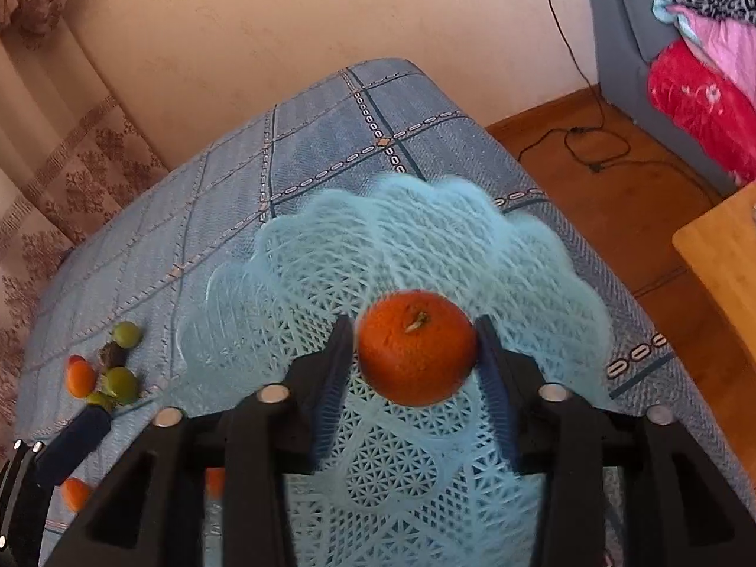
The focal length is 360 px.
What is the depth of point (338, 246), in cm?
20.7
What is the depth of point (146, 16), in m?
0.736
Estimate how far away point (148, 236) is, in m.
0.395
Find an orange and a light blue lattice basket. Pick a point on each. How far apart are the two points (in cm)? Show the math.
Orange: pixel (415, 339), depth ≈ 9.7 cm
Light blue lattice basket: pixel (412, 520), depth ≈ 12.3 cm
Offset across the image ≈ 9.6 cm
Depth offset = 12.3 − 9.7 = 2.6 cm
Straight-line distance = √(offset across the image² + depth offset²) = √(9.6² + 2.6²) = 9.9 cm
